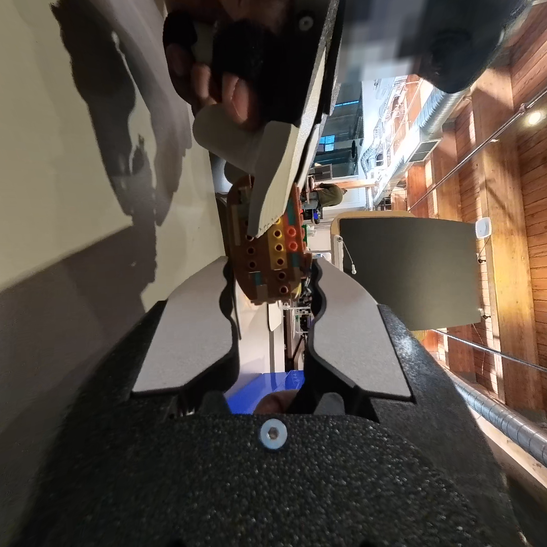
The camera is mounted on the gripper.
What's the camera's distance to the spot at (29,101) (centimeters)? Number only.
9.4
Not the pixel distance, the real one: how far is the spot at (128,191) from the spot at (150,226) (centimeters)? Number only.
2.5
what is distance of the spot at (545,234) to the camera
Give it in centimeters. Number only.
260.6
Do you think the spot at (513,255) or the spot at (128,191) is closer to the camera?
spot at (128,191)
